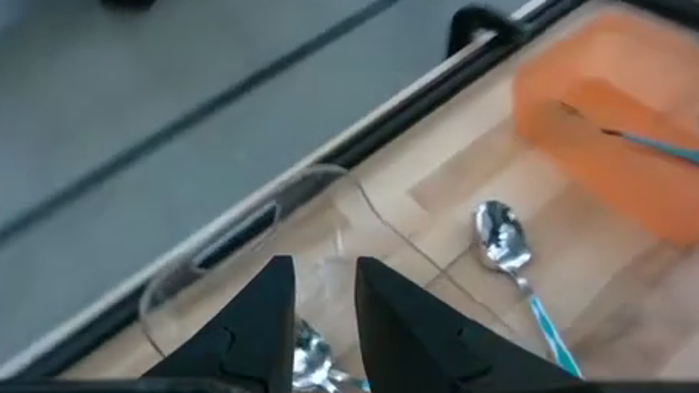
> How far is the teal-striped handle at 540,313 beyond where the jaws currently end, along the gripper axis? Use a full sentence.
To be level with the teal-striped handle at 540,313, the gripper must still advance 21.2 centimetres.
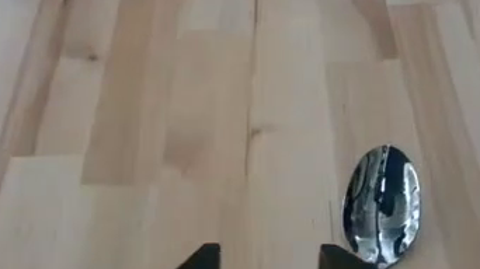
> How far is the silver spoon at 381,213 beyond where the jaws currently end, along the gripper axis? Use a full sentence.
To be level with the silver spoon at 381,213, the gripper must still advance 8.5 centimetres.
